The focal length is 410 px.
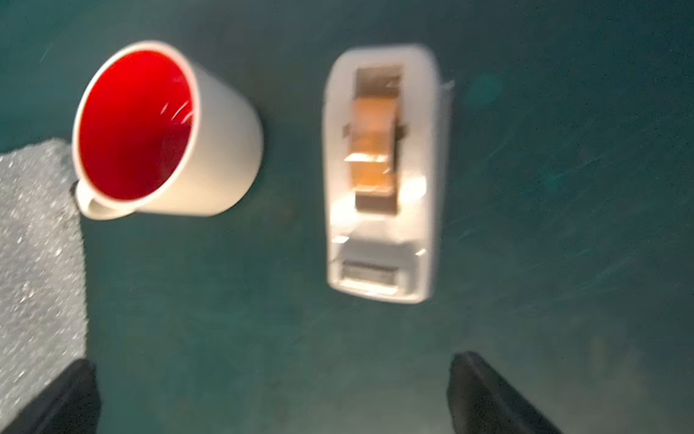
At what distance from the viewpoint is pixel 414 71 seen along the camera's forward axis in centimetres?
19.7

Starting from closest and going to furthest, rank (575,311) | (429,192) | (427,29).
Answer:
(429,192) → (575,311) → (427,29)

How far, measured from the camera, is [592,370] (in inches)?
8.72

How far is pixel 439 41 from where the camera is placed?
0.247 metres

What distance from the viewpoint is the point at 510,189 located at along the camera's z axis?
23.4 centimetres

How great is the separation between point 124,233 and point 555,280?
26.9 centimetres

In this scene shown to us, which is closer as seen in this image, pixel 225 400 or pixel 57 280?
pixel 225 400

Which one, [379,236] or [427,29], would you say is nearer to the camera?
[379,236]

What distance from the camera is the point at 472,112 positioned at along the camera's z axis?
0.787 ft

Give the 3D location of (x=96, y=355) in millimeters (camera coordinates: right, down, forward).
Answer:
(-182, 94, 281)

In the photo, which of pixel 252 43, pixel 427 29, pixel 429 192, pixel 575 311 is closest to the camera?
pixel 429 192

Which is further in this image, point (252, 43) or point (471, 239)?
point (252, 43)

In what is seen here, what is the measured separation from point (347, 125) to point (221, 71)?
0.434ft

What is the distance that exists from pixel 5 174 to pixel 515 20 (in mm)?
414

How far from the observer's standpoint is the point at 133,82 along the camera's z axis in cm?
21.6

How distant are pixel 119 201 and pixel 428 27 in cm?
19.9

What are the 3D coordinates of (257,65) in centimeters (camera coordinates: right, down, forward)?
(-6.2, -9.9, 27.1)

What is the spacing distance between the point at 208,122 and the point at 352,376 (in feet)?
0.494

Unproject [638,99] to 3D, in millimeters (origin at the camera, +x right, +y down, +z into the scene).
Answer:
(135, -55, 225)

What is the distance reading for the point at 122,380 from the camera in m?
0.275

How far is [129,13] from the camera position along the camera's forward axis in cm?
30.4

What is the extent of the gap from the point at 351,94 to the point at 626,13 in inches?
5.61

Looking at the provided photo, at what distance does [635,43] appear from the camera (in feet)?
0.745
